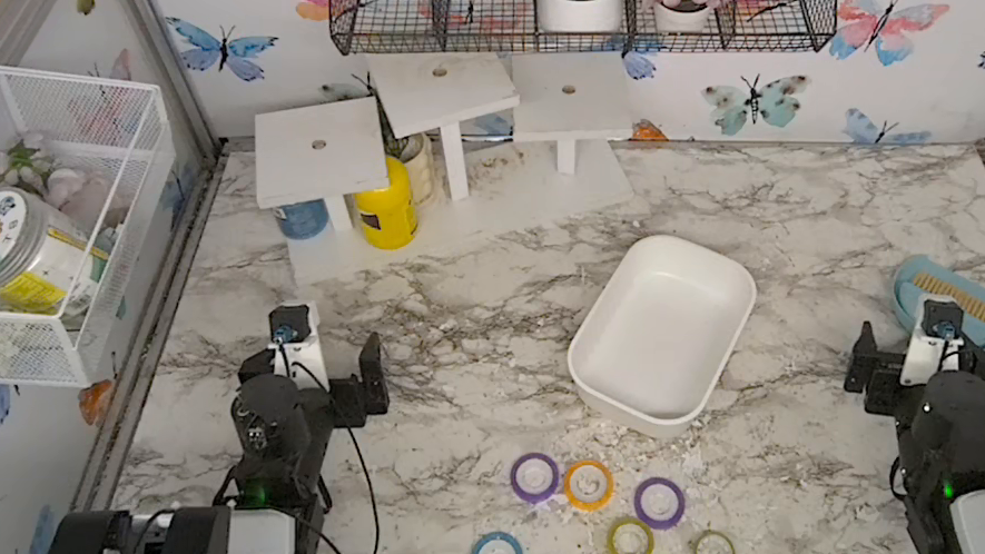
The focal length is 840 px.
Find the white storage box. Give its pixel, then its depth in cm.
(660, 339), 102.2 cm
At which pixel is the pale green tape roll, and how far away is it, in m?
(713, 551), 0.864 m
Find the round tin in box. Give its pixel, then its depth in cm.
(3, 235), 64.2 cm
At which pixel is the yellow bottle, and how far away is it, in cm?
(386, 218), 104.3 cm
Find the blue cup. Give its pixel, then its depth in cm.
(307, 219), 107.7 cm
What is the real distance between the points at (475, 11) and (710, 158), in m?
0.40
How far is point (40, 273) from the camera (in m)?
0.65
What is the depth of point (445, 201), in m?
1.15
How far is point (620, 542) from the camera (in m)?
0.87
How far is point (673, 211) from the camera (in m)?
1.17
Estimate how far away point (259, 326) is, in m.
1.04
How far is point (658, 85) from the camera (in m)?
1.20
